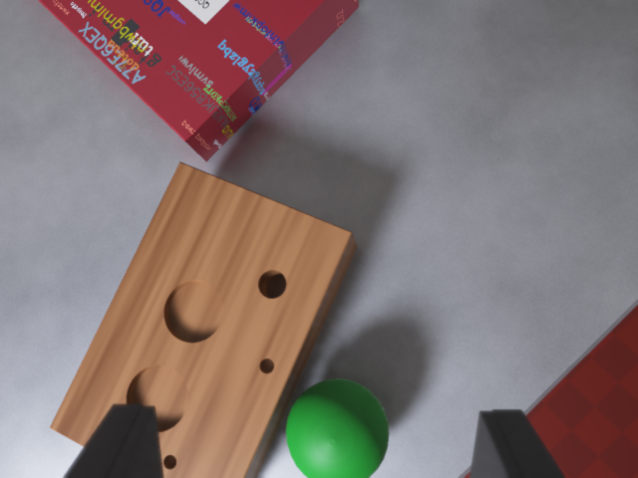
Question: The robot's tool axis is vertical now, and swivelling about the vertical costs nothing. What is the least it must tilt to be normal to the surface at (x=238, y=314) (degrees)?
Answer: 0°

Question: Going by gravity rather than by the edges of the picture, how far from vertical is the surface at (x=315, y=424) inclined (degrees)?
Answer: 66°

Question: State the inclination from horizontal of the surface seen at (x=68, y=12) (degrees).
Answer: 0°

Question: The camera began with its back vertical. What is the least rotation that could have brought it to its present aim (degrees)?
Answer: 77°

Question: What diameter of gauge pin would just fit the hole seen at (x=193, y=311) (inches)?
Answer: 1in

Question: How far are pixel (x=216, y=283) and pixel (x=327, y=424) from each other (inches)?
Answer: 3in

